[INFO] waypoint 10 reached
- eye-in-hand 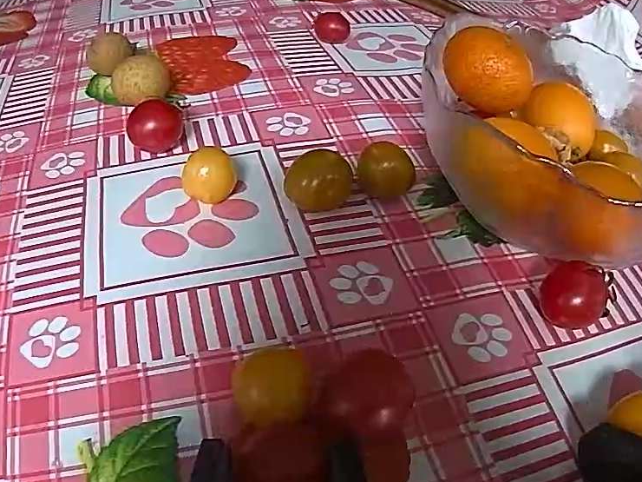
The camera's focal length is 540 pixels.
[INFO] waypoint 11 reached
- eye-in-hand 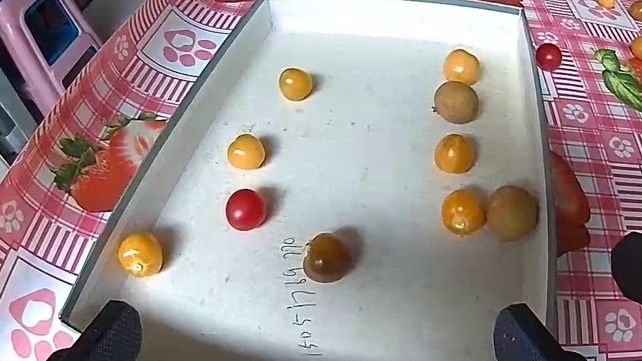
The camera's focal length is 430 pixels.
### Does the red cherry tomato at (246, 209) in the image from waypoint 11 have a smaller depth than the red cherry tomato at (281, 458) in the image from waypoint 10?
No.

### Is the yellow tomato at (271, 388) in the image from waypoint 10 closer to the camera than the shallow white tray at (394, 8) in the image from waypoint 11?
Yes.

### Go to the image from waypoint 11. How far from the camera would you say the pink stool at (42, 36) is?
45.1 inches.

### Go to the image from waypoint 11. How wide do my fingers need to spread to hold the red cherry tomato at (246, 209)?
0.9 inches.

